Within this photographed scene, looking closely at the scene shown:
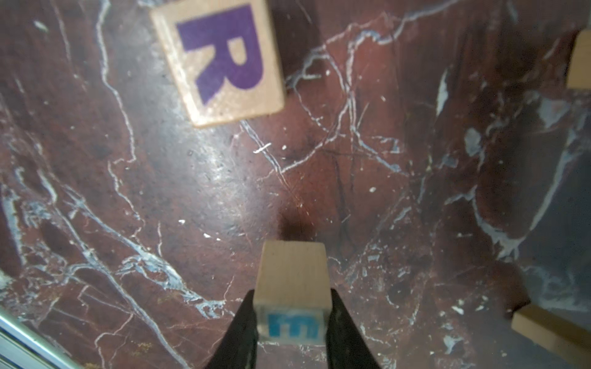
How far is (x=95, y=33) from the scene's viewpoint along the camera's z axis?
0.078m

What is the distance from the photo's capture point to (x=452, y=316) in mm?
149

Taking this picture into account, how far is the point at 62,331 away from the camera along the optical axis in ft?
0.521

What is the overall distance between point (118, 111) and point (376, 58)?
0.363 feet

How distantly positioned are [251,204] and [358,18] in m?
0.088

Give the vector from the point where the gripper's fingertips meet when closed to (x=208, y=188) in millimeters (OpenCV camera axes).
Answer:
(-43, -47, 11)

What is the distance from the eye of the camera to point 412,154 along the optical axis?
0.098 m

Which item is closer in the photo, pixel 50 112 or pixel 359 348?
pixel 359 348

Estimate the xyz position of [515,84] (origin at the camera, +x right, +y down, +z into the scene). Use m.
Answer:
(0.092, -0.037, 0.085)

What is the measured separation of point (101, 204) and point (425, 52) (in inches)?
6.56

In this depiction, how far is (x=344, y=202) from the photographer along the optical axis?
4.30 inches

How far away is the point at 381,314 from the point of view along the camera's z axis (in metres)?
0.149

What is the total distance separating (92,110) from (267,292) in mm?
104

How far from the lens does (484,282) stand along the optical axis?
0.439 ft

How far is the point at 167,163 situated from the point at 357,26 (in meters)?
0.099

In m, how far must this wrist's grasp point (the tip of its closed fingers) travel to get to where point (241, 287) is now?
0.055

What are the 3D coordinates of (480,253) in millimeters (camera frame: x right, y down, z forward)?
(113, 40, 124)

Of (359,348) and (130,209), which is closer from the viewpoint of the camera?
(359,348)

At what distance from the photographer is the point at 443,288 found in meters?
0.137

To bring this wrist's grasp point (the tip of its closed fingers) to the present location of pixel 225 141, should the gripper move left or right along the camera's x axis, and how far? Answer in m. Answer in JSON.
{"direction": "left", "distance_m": 0.031}

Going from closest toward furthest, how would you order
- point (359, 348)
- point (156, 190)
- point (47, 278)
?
point (359, 348) → point (156, 190) → point (47, 278)

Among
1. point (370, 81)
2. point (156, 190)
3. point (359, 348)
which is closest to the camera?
point (359, 348)

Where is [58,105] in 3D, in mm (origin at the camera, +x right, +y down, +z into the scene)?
(-100, -30, 89)

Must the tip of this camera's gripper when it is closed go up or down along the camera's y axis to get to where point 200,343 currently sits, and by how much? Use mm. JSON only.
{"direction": "down", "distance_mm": 70}

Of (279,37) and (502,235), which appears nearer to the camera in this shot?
(279,37)

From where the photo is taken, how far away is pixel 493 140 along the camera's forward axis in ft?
0.311

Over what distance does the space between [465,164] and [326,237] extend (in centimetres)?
7.6
